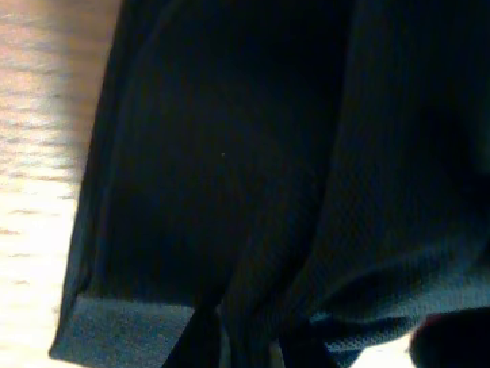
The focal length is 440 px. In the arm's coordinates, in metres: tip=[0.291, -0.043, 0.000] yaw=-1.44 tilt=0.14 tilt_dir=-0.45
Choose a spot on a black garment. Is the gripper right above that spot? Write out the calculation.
Black garment: pixel (320, 12)
Spot straight below the gripper: (242, 275)
Error right in the image ~ 0.015 m
Error up in the image ~ 0.060 m
Image right, in the arm's axes = (cos(yaw), sin(yaw)) = (cos(-1.44), sin(-1.44)) = (0.130, -0.991)
Image up, in the arm's axes = (-sin(yaw), cos(yaw)) = (0.991, 0.130)
Move = error right * image right + error up * image up = 0.015 * (0.130, -0.991) + 0.060 * (0.991, 0.130) = (0.061, -0.007) m
New position = tip + move = (0.291, -0.043) + (0.061, -0.007) = (0.352, -0.050) m
Length of the move = sqrt(0.061**2 + (-0.007)**2) = 0.061 m
Lined up (within 0.02 m)? 0.061 >= 0.02, so no
